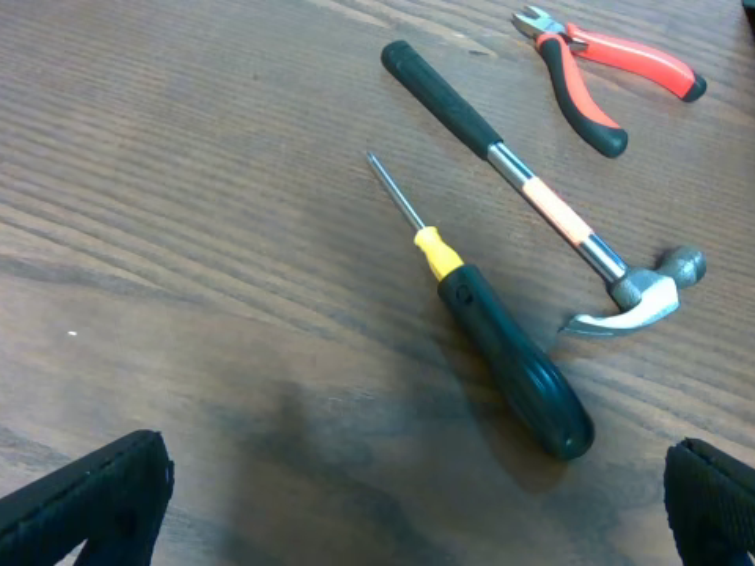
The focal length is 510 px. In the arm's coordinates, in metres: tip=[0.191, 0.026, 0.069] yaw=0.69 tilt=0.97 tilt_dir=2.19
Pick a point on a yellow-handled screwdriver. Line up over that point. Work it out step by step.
Yellow-handled screwdriver: pixel (540, 398)
Going straight down, the gripper lands at: (392, 507)
Gap right in the picture ≈ 0.047 m
Gap up in the picture ≈ 0.033 m
Picture right, in the arm's axes = (cos(yaw), sin(yaw)) = (cos(0.69), sin(0.69)) = (0.771, 0.637)
Picture up, in the arm's axes = (-sin(yaw), cos(yaw)) = (-0.637, 0.771)
Move = gap right * picture right + gap up * picture up = 0.047 * (0.771, 0.637) + 0.033 * (-0.637, 0.771) = (0.015, 0.055) m
New position = tip + move = (0.191, 0.026) + (0.015, 0.055) = (0.206, 0.081) m
Length of the move = sqrt(0.015^2 + 0.055^2) = 0.057 m
Lined up already (within 0.02 m)? 0.057 >= 0.02, so no
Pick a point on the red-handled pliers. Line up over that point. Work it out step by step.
Red-handled pliers: pixel (565, 41)
Going straight down, the gripper lands at: (392, 507)
Gap right in the picture ≈ 0.084 m
Gap up in the picture ≈ 0.231 m
Picture right, in the arm's axes = (cos(yaw), sin(yaw)) = (cos(0.69), sin(0.69)) = (0.771, 0.637)
Picture up, in the arm's axes = (-sin(yaw), cos(yaw)) = (-0.637, 0.771)
Move = gap right * picture right + gap up * picture up = 0.084 * (0.771, 0.637) + 0.231 * (-0.637, 0.771) = (-0.082, 0.232) m
New position = tip + move = (0.191, 0.026) + (-0.082, 0.232) = (0.109, 0.258) m
Length of the move = sqrt((-0.082)^2 + 0.232^2) = 0.246 m
Lined up already (within 0.02 m)? 0.246 >= 0.02, so no
